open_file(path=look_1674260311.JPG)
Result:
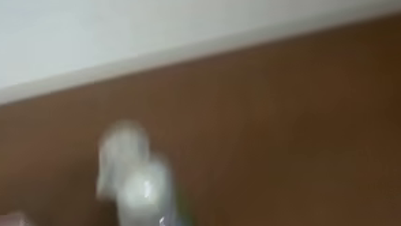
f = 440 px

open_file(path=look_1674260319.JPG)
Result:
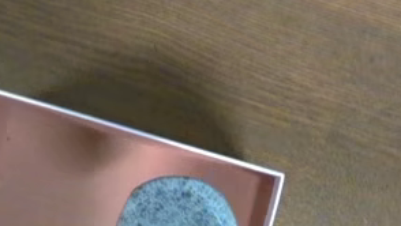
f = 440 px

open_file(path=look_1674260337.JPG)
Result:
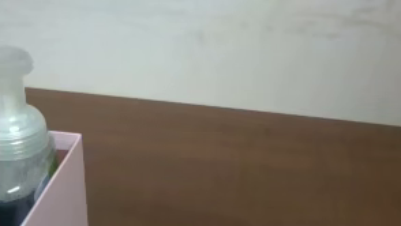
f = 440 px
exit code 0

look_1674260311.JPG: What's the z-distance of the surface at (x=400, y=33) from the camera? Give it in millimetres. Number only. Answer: 583
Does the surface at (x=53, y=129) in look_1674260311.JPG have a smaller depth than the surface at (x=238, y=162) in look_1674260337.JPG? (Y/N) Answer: N.
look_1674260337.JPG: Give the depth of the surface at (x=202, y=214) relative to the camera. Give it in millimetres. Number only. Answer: 399
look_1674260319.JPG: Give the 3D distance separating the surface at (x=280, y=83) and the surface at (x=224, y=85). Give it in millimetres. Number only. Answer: 44
